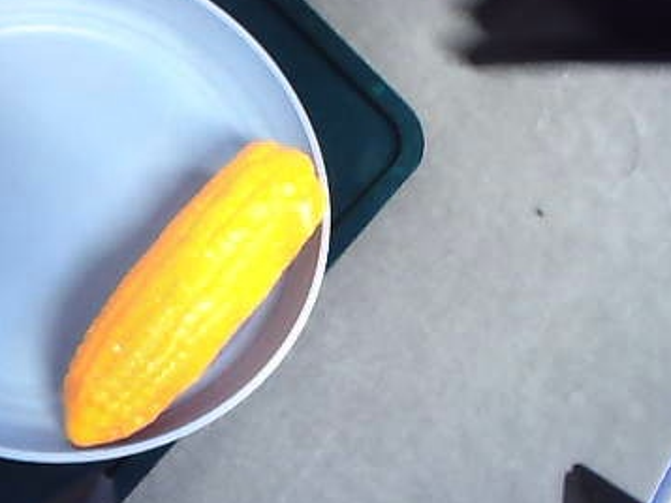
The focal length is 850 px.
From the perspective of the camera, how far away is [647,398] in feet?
1.389

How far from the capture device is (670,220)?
46.1cm

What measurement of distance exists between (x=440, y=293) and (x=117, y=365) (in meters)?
0.164

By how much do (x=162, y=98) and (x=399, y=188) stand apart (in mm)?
117

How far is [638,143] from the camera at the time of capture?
1.538ft

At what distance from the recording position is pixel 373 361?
376 millimetres

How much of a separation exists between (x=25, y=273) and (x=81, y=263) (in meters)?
0.021

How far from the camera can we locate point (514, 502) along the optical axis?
0.380m

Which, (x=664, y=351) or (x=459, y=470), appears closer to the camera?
(x=459, y=470)

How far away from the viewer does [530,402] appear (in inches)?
15.70

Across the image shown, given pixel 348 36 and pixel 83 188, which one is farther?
pixel 348 36

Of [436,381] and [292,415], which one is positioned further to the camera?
[436,381]

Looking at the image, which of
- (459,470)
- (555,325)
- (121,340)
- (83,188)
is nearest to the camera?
(121,340)

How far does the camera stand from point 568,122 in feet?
1.493

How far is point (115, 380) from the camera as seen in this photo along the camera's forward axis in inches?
11.50

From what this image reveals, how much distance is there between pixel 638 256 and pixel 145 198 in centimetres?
25.5

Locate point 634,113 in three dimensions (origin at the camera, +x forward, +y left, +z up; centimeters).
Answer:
(47.3, -16.4, 7.6)

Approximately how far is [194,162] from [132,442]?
0.405 feet

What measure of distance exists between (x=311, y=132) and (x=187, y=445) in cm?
13.8

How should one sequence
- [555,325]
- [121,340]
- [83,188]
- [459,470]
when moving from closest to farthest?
[121,340] → [83,188] → [459,470] → [555,325]

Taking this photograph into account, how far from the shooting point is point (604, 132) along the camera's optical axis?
462mm

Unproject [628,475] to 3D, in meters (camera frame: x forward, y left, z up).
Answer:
(0.407, -0.141, -0.108)

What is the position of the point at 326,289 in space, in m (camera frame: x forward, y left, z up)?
(0.379, 0.004, -0.017)
